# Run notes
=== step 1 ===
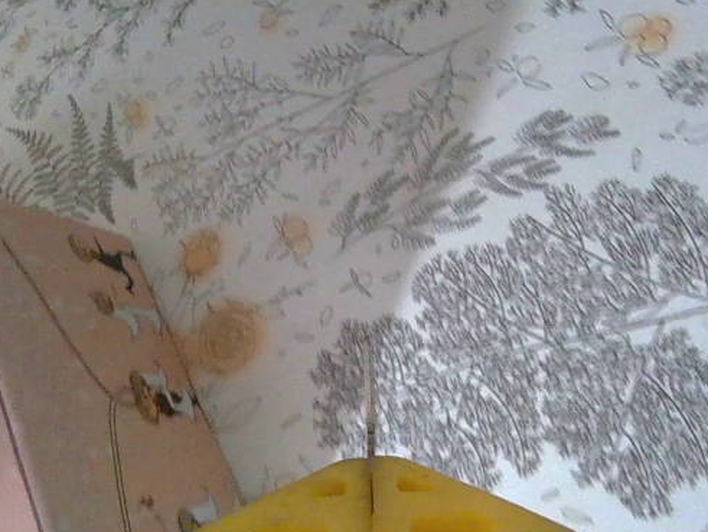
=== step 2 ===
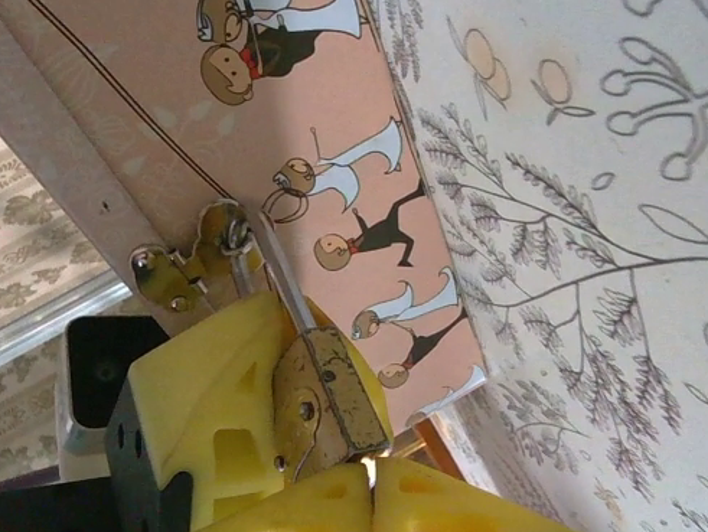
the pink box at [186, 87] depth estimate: 0.124 metres
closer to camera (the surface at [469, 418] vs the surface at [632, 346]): The surface at [632, 346]
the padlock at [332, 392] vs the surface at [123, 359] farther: The surface at [123, 359]
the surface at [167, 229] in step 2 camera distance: 0.138 metres
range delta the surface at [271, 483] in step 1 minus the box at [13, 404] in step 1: 0.061 metres
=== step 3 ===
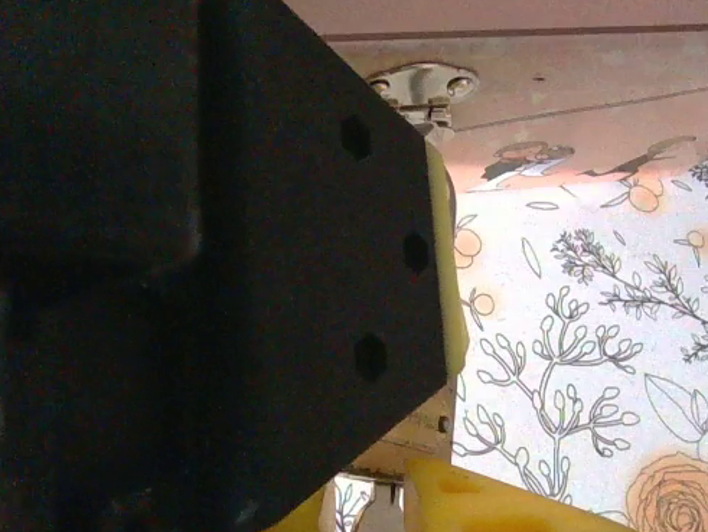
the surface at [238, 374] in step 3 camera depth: 0.056 metres
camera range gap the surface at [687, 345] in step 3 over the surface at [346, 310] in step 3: 0.116 metres
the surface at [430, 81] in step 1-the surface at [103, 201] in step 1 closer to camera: The surface at [430, 81] in step 1
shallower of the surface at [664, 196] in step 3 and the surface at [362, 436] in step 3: The surface at [362, 436] in step 3
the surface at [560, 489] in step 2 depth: 0.211 metres
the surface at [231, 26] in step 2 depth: 0.121 metres
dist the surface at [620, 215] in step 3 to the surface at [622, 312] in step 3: 0.033 metres
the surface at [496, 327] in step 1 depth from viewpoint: 0.194 metres
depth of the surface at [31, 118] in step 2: 0.117 metres
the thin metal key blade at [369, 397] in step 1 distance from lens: 0.205 metres
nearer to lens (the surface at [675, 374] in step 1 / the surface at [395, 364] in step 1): The surface at [675, 374] in step 1
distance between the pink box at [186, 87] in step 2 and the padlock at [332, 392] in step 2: 0.073 metres
